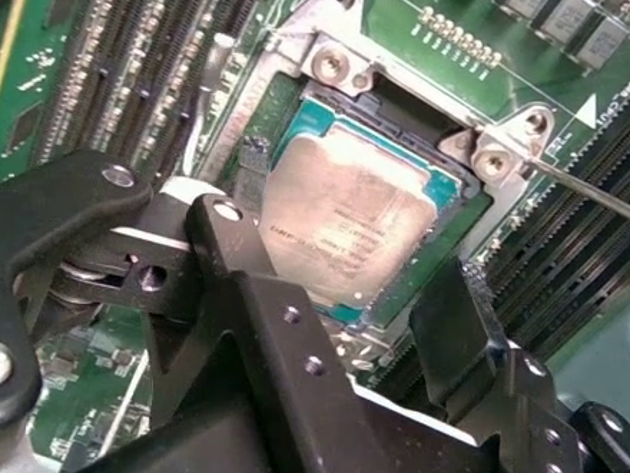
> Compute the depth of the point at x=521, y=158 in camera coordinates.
5.5 inches.
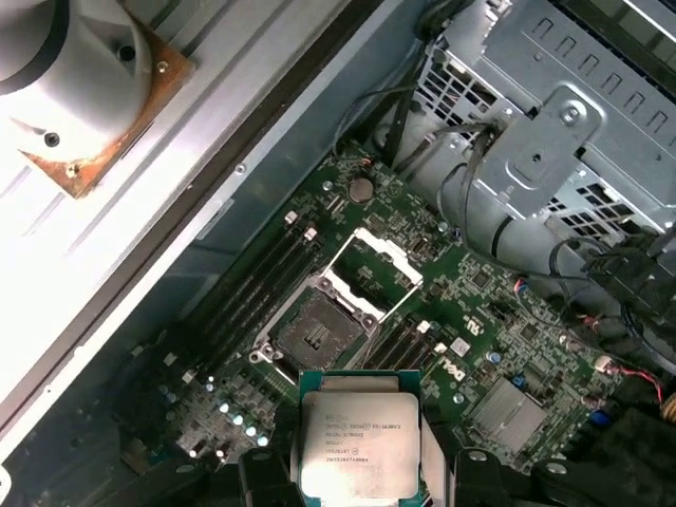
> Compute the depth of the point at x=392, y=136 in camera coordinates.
14.1 inches.
